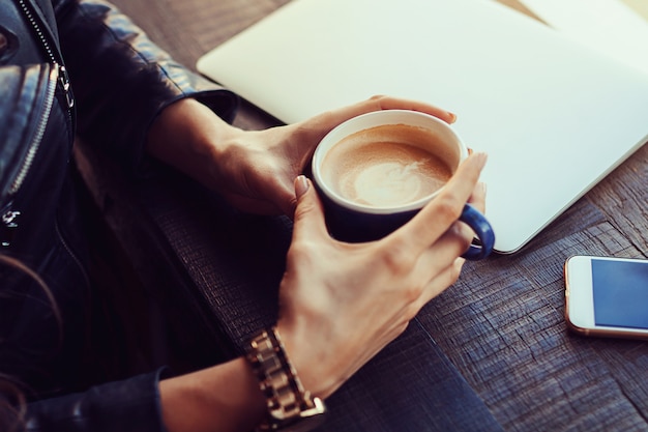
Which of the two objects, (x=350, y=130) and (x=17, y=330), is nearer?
(x=350, y=130)

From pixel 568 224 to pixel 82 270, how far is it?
0.62 m

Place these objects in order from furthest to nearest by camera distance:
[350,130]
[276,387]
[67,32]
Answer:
[67,32] → [350,130] → [276,387]

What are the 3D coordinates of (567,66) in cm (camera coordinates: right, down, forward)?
(31, -19, 83)

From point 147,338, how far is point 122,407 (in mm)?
483

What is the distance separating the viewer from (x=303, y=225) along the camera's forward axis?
0.59 meters

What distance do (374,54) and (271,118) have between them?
170mm

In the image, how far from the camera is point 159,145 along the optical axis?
0.85 m

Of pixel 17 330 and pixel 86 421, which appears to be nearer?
pixel 86 421

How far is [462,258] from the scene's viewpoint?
638mm

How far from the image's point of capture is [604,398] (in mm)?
576

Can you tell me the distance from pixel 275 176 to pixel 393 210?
0.20 meters

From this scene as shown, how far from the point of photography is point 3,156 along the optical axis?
1.81 ft

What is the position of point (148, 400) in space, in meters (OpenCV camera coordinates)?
(-0.16, 0.17, 0.59)

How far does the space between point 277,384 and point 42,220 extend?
0.40 metres

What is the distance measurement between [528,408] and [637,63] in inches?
22.1

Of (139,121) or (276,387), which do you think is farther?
(139,121)

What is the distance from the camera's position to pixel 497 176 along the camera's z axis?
730 millimetres

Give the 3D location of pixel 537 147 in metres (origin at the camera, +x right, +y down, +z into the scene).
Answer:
(0.25, -0.08, 0.75)

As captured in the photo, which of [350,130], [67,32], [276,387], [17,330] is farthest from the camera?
[67,32]

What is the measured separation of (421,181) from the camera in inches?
24.5

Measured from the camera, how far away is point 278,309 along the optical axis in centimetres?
60

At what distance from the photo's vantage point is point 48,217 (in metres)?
0.78
